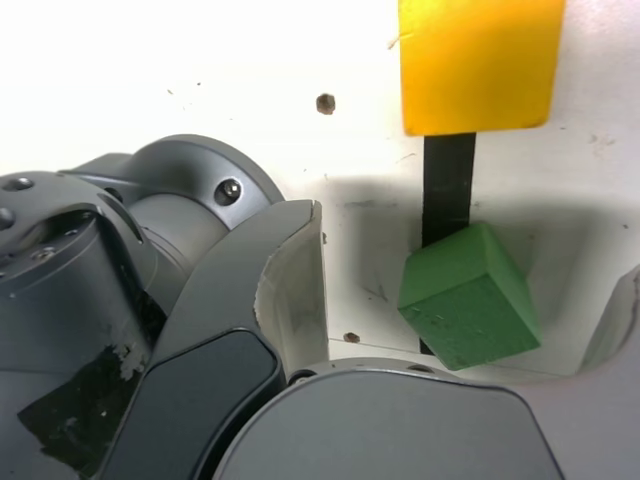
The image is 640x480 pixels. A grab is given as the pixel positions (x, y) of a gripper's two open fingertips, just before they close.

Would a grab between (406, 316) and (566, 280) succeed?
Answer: Yes

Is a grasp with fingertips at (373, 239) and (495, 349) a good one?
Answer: Yes

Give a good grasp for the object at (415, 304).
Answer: [[404, 327], [549, 221]]

